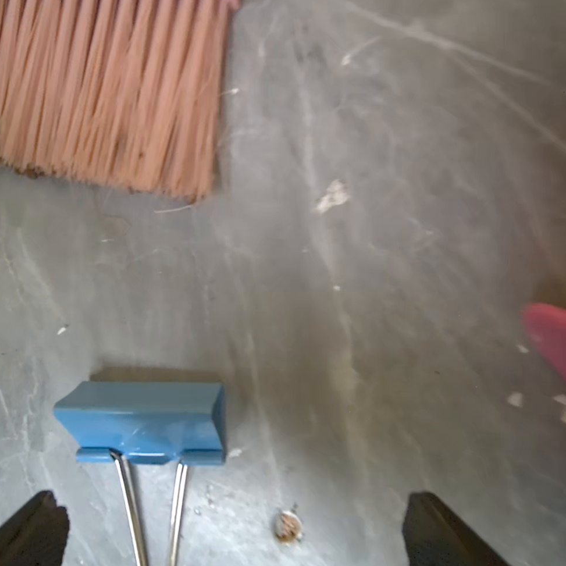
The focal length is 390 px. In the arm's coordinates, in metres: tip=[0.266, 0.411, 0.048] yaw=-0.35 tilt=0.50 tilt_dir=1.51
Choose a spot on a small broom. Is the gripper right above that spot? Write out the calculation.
Small broom: pixel (59, 41)
Spot straight below the gripper: (247, 449)
Error right in the picture ≈ -0.064 m
Error up in the picture ≈ 0.129 m
Picture right, in the arm's axes = (cos(yaw), sin(yaw)) = (cos(-0.35), sin(-0.35)) = (0.939, -0.343)
Picture up, in the arm's axes = (-sin(yaw), cos(yaw)) = (0.343, 0.939)
Move = error right * picture right + error up * picture up = -0.064 * (0.939, -0.343) + 0.129 * (0.343, 0.939) = (-0.016, 0.143) m
Target = tip + move = (0.266, 0.411) + (-0.016, 0.143) = (0.250, 0.554) m
Distance to move = sqrt((-0.016)^2 + 0.143^2) = 0.144 m
Lined up (within 0.02 m)? 0.144 >= 0.02, so no
